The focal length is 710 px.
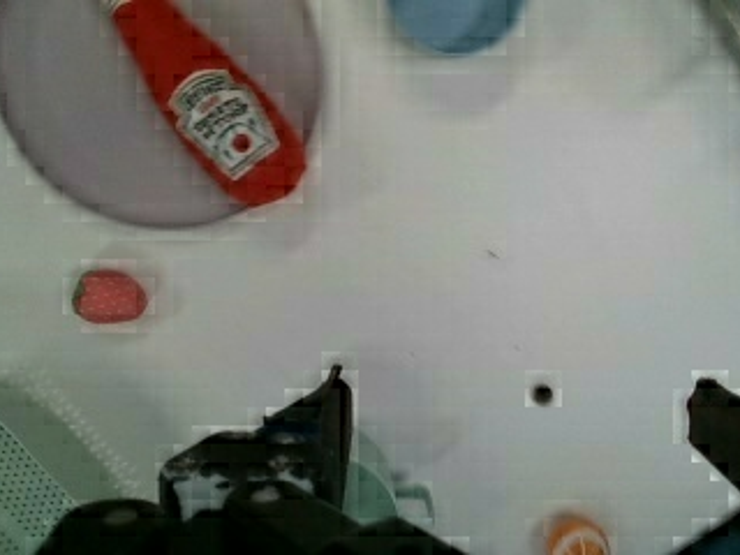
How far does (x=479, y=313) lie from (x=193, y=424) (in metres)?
0.233

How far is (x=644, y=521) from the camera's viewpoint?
0.524 metres

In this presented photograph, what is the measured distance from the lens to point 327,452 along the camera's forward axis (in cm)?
11.9

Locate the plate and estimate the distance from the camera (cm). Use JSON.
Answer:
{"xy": [75, 139], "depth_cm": 49.9}

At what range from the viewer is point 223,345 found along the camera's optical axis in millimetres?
546

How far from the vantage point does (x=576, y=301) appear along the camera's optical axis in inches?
21.33

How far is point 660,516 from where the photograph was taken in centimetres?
52.4

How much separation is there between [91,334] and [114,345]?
0.74 inches

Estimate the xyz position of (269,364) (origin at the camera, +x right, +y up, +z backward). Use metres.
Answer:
(-0.076, -0.066, -0.544)

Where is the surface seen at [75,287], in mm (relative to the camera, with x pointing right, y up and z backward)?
(-219, -8, -534)

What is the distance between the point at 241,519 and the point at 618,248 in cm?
49.4

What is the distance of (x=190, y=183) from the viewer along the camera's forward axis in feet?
1.666

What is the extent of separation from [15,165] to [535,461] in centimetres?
43.5

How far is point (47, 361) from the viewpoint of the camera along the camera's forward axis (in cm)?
54.8

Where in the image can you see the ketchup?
[218, 114]

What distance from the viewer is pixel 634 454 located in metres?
0.529
